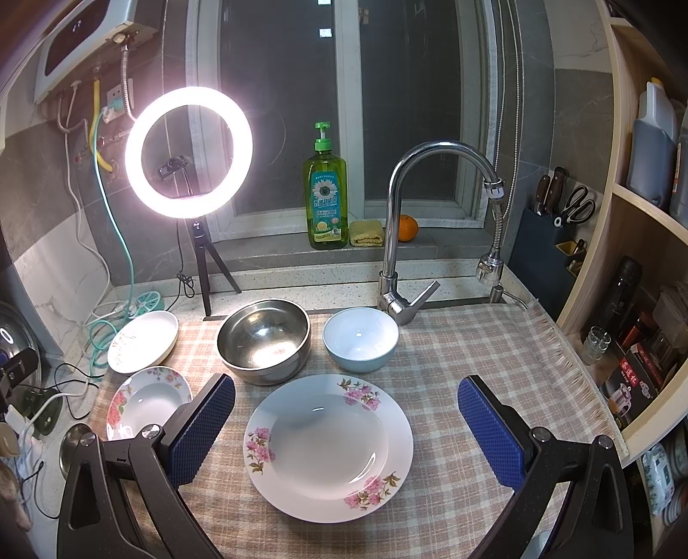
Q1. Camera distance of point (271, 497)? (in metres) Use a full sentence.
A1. Point (271, 497) lies at roughly 0.222 m from the camera.

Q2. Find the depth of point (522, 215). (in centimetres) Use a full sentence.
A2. Point (522, 215) has a depth from the camera of 56.0 cm.

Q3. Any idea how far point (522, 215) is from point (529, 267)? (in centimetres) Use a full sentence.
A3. In the real scene, point (522, 215) and point (529, 267) are separated by 13.8 cm, point to point.

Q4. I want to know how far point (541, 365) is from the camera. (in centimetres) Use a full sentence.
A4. Point (541, 365) sits 37.3 cm from the camera.

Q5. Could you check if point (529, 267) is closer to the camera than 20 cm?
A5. Nope.

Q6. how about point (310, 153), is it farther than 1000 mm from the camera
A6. Nope.

